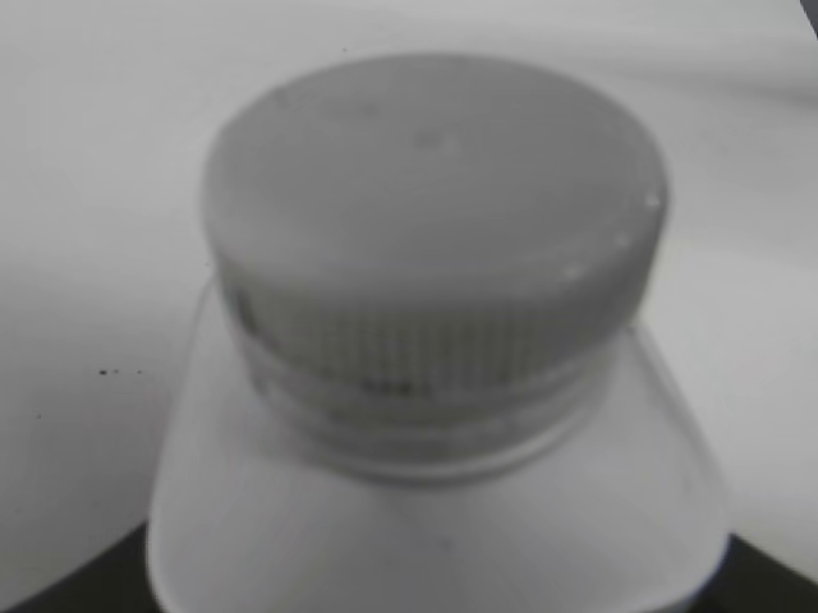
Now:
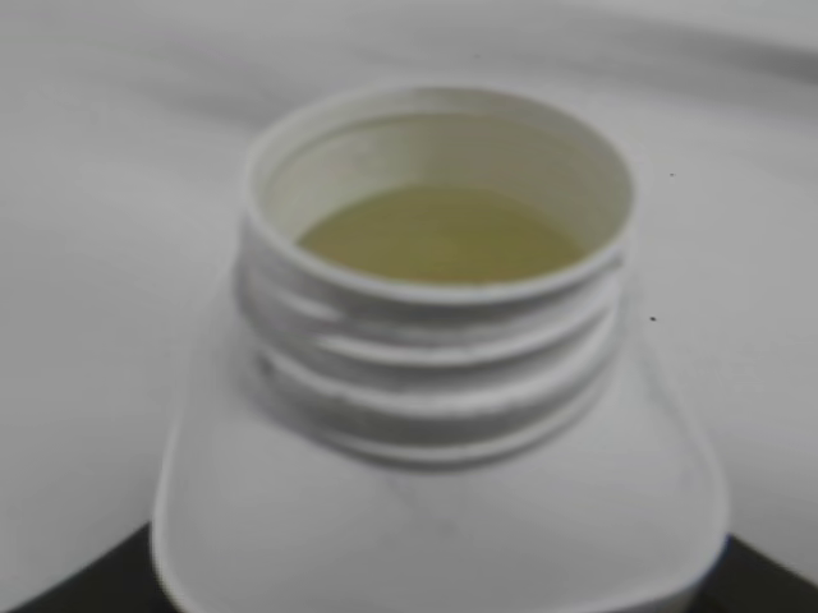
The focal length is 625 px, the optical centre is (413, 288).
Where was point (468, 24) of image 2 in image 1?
out of view
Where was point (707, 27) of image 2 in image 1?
out of view
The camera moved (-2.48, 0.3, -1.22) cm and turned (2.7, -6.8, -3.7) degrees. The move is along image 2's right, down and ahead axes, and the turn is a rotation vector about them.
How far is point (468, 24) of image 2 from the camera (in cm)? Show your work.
Match in image 1: out of view, so can't triangulate
Depth ≈ 36.3 cm
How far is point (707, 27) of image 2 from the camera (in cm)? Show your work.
Match in image 1: out of view, so can't triangulate
Depth ≈ 40.9 cm
